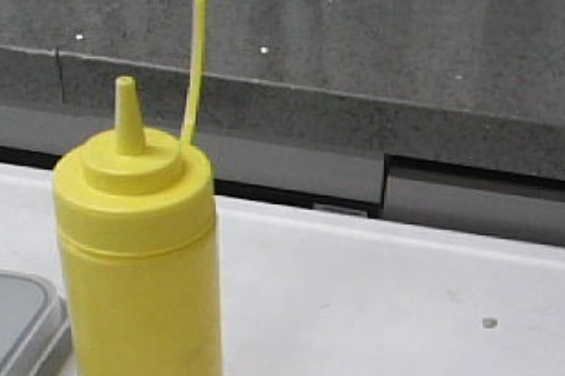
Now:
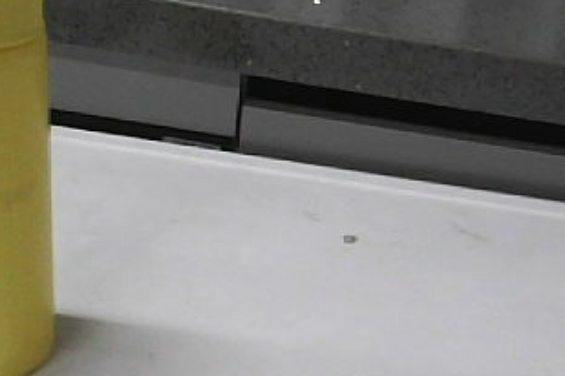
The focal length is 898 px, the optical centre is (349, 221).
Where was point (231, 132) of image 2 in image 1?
[376, 199]
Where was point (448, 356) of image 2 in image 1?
out of view
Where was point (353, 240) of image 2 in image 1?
[493, 323]
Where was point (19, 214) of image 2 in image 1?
[195, 368]
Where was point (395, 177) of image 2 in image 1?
[535, 243]
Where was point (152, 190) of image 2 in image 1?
[305, 270]
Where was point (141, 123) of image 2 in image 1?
[293, 191]
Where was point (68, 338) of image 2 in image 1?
out of view
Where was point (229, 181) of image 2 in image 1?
[375, 256]
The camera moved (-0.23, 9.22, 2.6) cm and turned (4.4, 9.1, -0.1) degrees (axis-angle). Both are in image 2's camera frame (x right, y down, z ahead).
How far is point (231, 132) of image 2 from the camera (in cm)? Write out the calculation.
Match in image 1: (376, 199)
Lens distortion: small
With the camera's turn undone = (376, 199) rotated by (-4.4, -9.1, 0.1) degrees = (233, 268)
Shift in y = 268 - 132 = 136 px
Pixels from centre = 268 - 221 = 47 px
Depth = (focal length * move down - pixels from centre * move ahead) / shift = (898 * 9.22 - 47 * 2.6) / 136 = (8279.56 - 122.2) / 136 = 8157.36 / 136 = 60.0 cm
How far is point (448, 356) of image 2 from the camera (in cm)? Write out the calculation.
Match in image 1: out of view, so can't triangulate
Depth ≈ 42.4 cm
